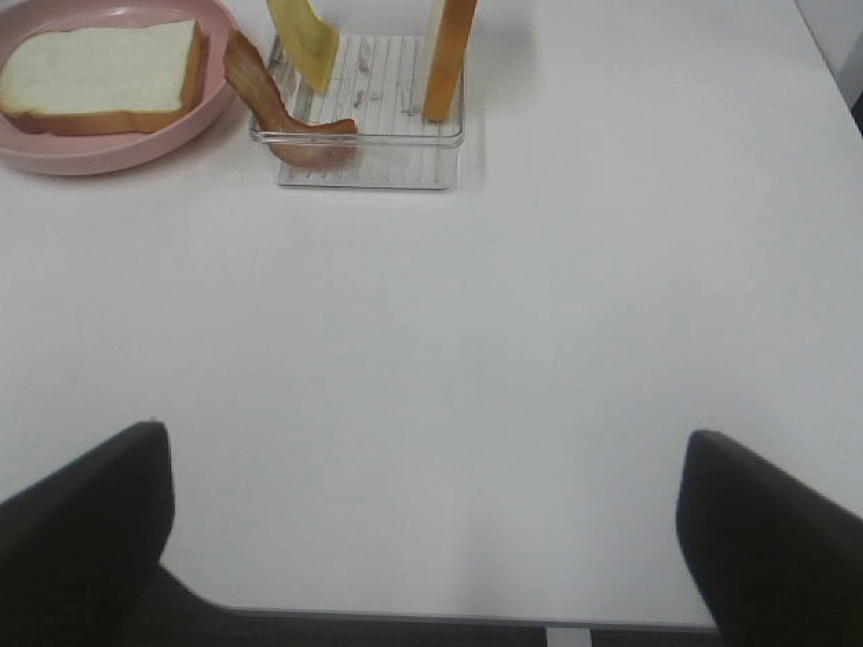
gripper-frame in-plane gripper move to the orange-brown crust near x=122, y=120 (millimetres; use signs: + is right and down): [-204, -21]
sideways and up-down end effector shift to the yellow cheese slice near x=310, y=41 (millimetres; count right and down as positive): [-80, -72]
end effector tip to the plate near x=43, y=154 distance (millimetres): 414
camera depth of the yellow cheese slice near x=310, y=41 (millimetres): 498
